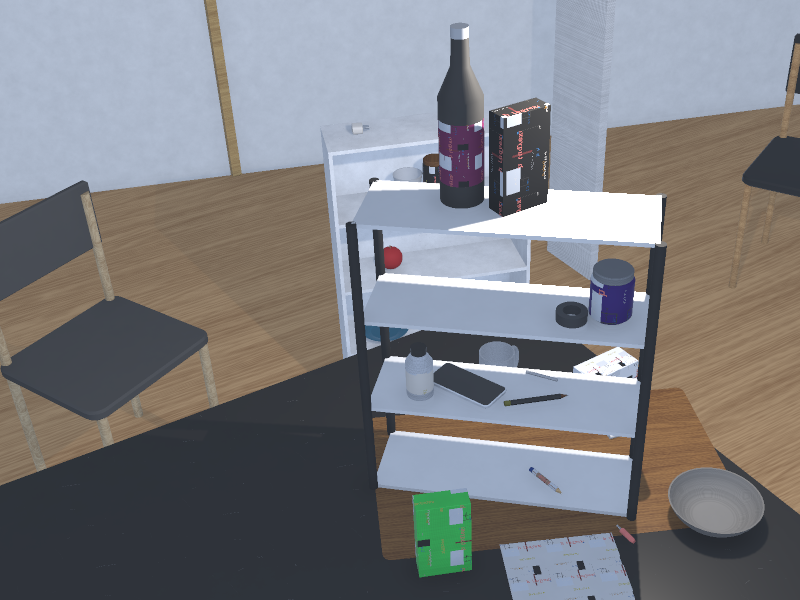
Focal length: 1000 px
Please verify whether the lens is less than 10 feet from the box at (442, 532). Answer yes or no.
yes
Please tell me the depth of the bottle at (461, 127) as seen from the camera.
5.3 feet
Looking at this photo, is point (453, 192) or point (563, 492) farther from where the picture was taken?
point (563, 492)
